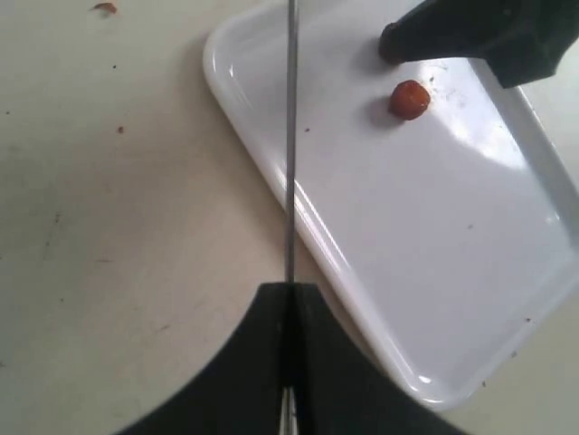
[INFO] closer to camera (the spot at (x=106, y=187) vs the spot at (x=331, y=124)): spot at (x=106, y=187)
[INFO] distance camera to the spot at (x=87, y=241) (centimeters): 22
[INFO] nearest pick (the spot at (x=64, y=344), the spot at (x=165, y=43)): spot at (x=64, y=344)
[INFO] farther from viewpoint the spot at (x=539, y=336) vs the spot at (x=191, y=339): spot at (x=539, y=336)
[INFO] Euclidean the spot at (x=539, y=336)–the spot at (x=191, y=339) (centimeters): 23
